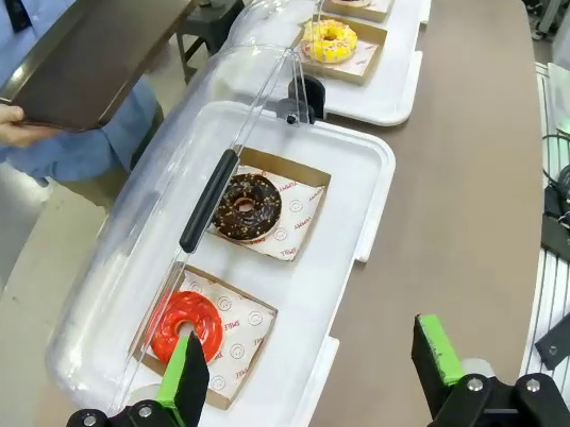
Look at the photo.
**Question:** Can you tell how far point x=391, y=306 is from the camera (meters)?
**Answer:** 0.469 m from the camera.

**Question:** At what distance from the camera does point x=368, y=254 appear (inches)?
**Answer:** Roughly 18.9 in from the viewpoint.

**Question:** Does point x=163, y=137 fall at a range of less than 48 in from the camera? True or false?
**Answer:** true

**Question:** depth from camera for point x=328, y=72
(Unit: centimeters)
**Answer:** Maybe 62.2 cm.

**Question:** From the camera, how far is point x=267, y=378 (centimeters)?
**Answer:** 41.4 cm or so.

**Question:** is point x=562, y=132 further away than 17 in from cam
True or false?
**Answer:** true

